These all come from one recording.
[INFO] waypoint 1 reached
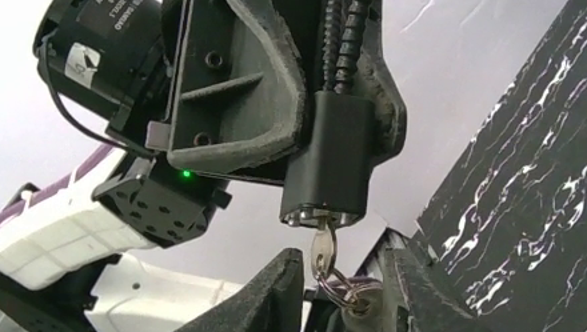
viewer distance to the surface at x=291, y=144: 15.0 cm.
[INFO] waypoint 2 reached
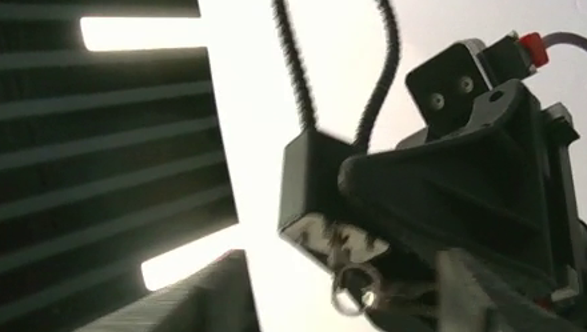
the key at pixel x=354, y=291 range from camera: 19.1 cm.
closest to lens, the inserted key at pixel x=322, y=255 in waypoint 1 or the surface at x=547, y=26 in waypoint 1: The inserted key at pixel x=322, y=255 in waypoint 1.
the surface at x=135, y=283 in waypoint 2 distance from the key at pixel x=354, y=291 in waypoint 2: 230.9 cm.
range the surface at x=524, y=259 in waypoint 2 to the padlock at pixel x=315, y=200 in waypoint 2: 7.8 cm.
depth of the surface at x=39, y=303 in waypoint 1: 50.4 cm.
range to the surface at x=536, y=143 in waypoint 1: 59.5 cm.
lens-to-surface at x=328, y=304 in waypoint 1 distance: 48.9 cm.
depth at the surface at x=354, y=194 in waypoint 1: 14.3 cm.
